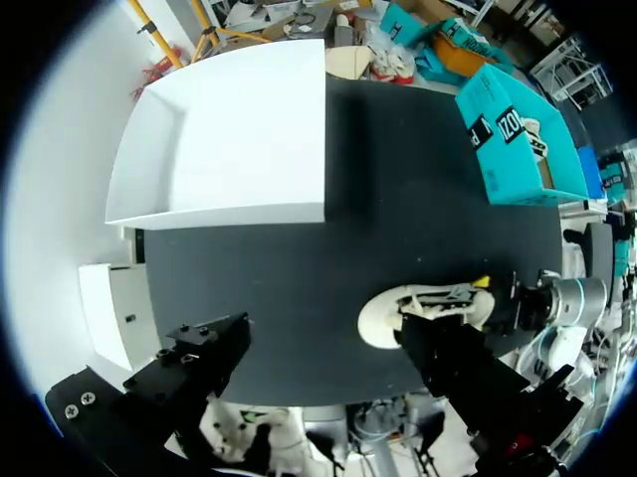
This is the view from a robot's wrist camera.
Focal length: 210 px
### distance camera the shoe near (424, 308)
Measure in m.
0.274 m

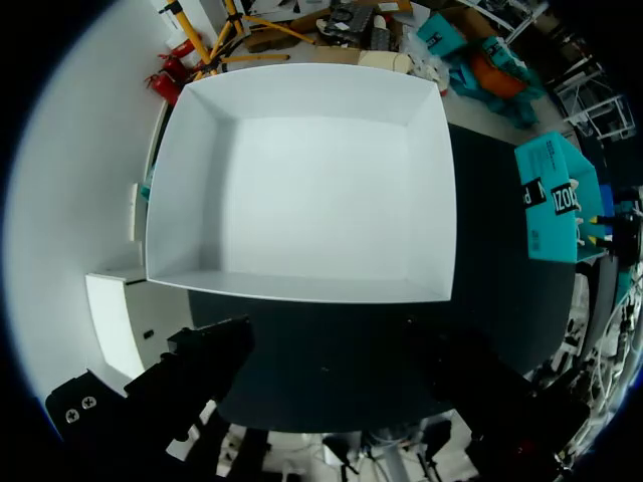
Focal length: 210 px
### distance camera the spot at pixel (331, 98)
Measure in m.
0.283 m

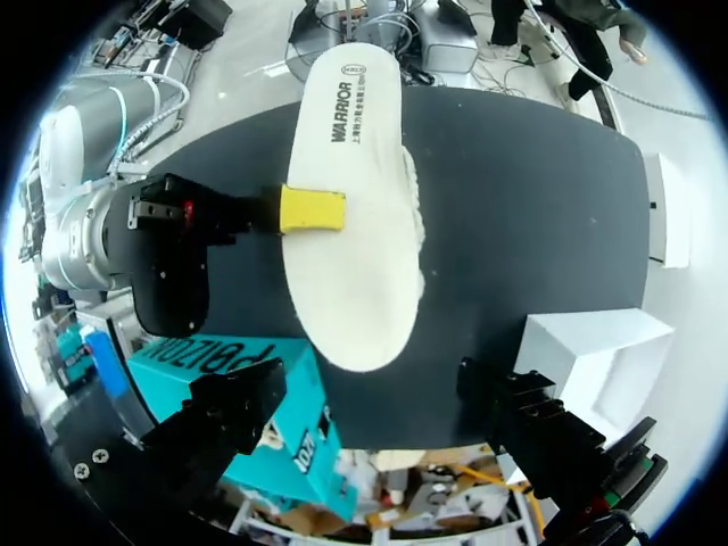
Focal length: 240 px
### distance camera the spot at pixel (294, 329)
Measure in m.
0.378 m

